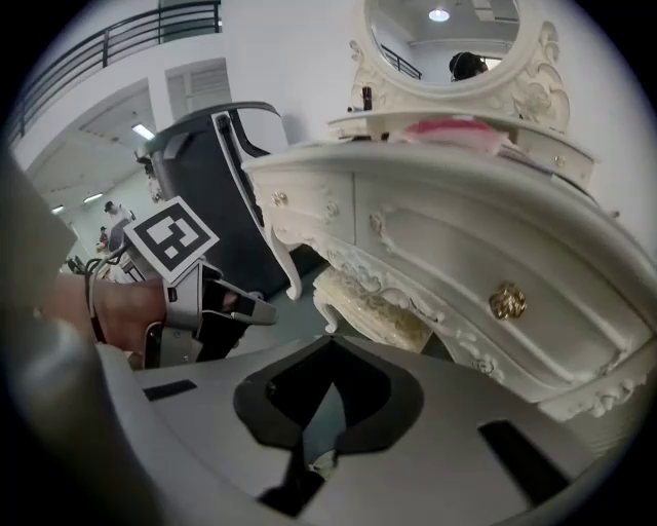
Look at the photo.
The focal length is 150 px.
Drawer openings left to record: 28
Q: How far back from the lens is the point at (375, 309)? In centimetres, please.
A: 38 cm.
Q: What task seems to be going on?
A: Someone seems to be moving a hand-held gripper near furniture, but the exact task isn't clear.
Q: Let me know the depth of point (398, 274). In centimetres, please.
A: 21 cm.
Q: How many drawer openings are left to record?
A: There are 28 drawer openings left to record.
Q: What's the range from the camera to point (424, 137)? In centimetres, please.
A: 12 cm.
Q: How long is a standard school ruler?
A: About 30 centimetres.
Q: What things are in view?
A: A carved white dressing table with a mirror, a pink item on top, a black-and-white marker on a wrist device, a railing and some people in the background.
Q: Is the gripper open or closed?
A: It looks open.
Q: Point (292, 312) farther than point (412, 211) by? In centimetres, please.
A: 77 cm.
